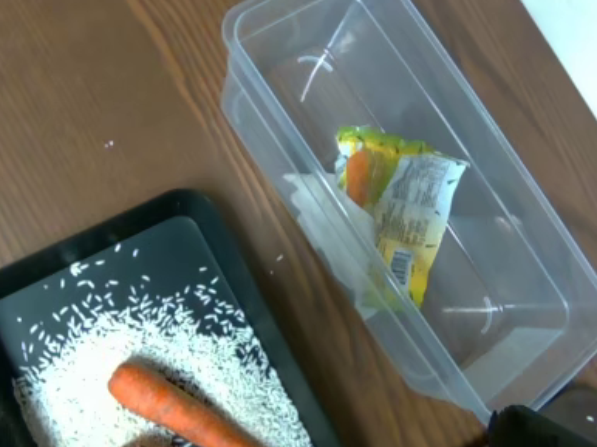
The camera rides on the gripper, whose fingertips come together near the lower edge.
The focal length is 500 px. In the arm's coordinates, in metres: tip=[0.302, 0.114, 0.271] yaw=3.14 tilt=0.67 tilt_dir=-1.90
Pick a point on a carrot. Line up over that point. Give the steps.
Carrot: pixel (143, 390)
Where the gripper would land: (156, 367)
Gap right in the picture ≈ -0.010 m
Gap up in the picture ≈ -0.014 m
Picture right, in the arm's axes = (cos(yaw), sin(yaw)) = (cos(3.14), sin(3.14)) = (-1.000, 0.002)
Picture up, in the arm's axes = (-sin(yaw), cos(yaw)) = (-0.002, -1.000)
Move = gap right * picture right + gap up * picture up = -0.010 * (-1.000, 0.002) + (-0.014) * (-0.002, -1.000) = (0.010, 0.014) m
Goal = tip + move = (0.302, 0.114) + (0.010, 0.014) = (0.312, 0.128) m
Length of the move = sqrt(0.010^2 + 0.014^2) = 0.017 m
Already lined up (within 0.02 m)? 0.017 < 0.02, so yes
